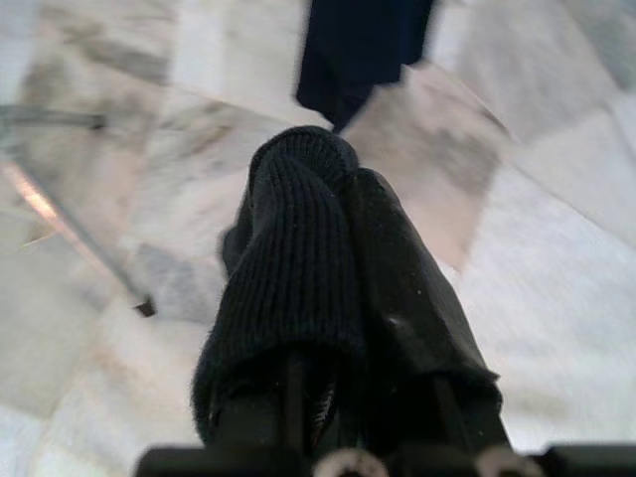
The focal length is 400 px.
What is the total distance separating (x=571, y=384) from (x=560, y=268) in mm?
188

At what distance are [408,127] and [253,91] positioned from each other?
1.037 feet

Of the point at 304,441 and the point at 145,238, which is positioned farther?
the point at 145,238

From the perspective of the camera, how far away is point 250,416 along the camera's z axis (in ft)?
0.246

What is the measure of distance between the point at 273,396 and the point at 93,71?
3.157ft

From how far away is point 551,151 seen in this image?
749 millimetres

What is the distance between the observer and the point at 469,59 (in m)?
0.803

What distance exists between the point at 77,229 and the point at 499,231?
0.684 meters

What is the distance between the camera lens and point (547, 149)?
0.751m

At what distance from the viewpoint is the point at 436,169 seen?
746mm

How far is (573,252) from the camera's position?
0.699 metres

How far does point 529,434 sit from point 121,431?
0.660m

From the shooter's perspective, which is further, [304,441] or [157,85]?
[157,85]

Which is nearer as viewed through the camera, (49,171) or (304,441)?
(304,441)

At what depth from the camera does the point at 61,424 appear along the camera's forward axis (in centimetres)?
67.5

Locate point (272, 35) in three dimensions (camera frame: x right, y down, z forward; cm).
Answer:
(-9.3, -41.1, 83.7)

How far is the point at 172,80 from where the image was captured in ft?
2.717

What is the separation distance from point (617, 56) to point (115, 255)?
1.045 m

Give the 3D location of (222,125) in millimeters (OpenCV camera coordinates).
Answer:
(-189, -214, 803)

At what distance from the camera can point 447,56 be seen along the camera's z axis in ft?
2.644

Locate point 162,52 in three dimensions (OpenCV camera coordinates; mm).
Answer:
(-324, -379, 843)
